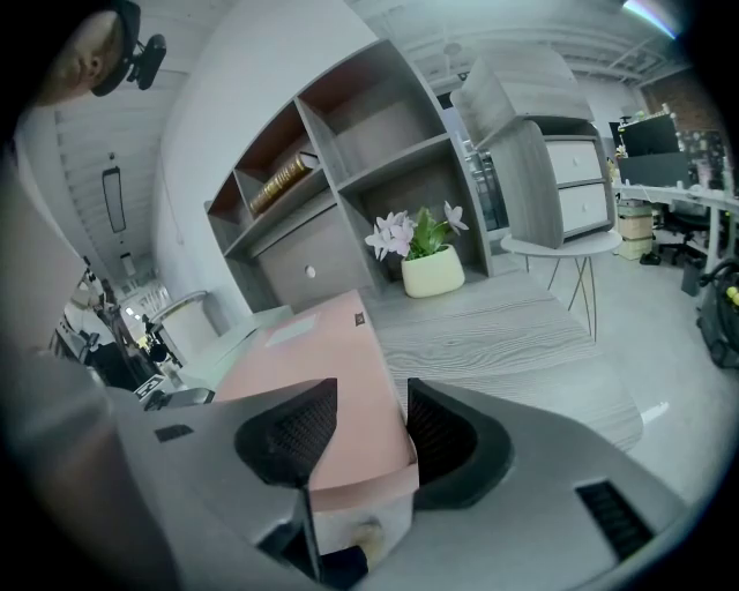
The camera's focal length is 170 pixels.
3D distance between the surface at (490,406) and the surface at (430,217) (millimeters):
355
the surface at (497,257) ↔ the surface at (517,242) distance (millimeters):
344
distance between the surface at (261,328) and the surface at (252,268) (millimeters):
471
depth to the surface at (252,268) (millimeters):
719
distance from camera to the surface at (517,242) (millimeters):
550
